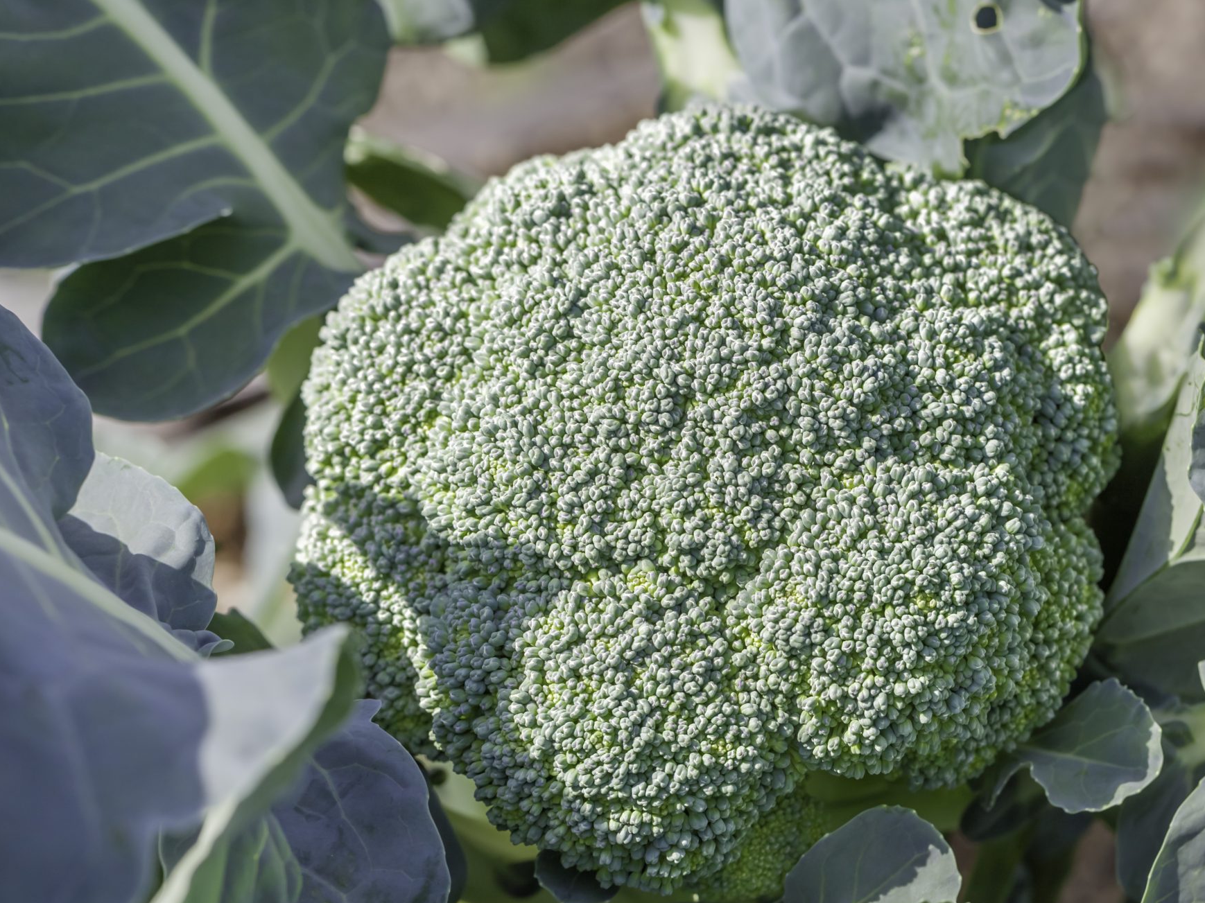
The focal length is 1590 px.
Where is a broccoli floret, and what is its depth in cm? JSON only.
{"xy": [711, 491], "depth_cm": 26.6}
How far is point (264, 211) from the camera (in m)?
0.324
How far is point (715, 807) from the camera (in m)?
0.266
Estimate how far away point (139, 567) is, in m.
0.253
